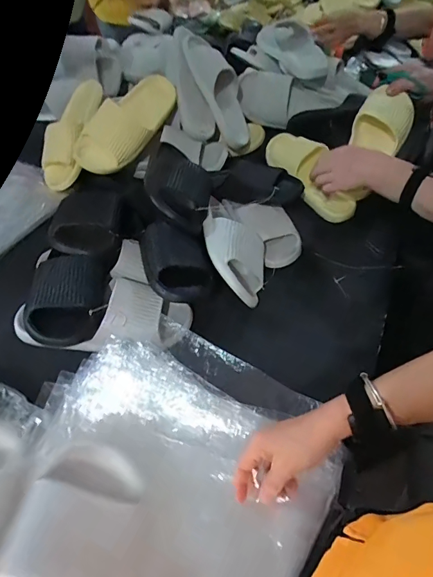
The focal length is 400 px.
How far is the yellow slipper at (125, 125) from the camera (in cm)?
87.4
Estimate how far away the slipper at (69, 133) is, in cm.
88.5
